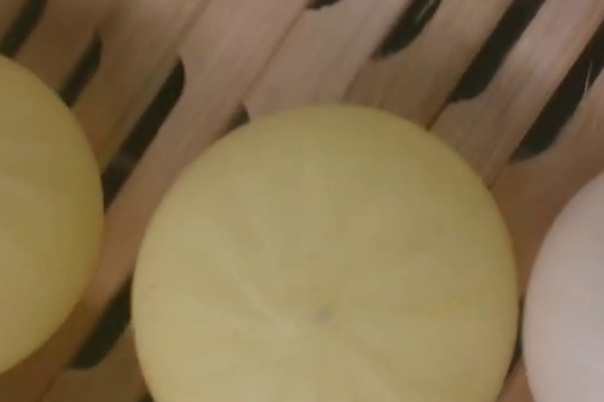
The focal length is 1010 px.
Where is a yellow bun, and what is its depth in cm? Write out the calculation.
Pixel: (324, 280)
Opposite edges: (133, 305), (517, 305)
Span in the image = 517 − 133 = 384 px
Real span ≈ 5.4 cm
Depth = focal length × real span ÷ span in the image = 1010 × 5.4 ÷ 384 = 14.2 cm
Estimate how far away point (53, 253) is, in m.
0.15
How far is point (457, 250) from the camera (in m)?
0.14
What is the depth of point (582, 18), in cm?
16.8
